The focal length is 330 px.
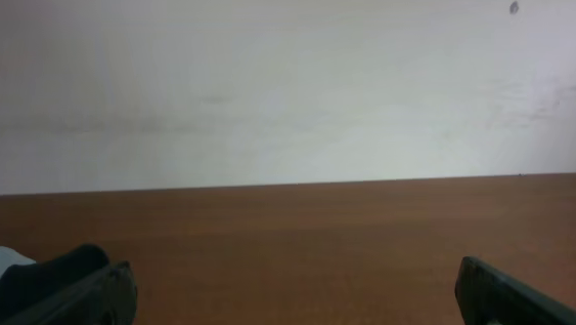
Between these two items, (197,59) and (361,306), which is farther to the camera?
(197,59)

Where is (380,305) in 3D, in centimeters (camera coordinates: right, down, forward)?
(10.6, 16.3, 37.7)

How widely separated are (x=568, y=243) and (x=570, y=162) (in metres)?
0.330

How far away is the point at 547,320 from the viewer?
0.061m

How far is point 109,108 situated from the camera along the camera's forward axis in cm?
56.3

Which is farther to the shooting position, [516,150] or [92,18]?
[516,150]

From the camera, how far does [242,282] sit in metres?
0.409

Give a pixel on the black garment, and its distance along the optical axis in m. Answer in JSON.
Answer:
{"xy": [27, 280], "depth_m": 0.380}

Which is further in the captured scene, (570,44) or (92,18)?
(570,44)

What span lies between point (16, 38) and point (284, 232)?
49.9 centimetres

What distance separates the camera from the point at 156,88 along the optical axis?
0.558 meters

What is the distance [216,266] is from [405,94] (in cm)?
44.0

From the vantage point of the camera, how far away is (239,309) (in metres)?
0.371

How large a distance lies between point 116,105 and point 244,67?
0.732 feet

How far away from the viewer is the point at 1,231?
1.647 feet

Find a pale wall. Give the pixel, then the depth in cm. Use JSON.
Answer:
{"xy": [298, 76], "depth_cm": 57.3}

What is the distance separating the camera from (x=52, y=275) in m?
0.390

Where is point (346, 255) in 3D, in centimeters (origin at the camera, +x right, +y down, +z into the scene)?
(8.0, 12.8, 45.4)

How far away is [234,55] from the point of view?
0.549 m
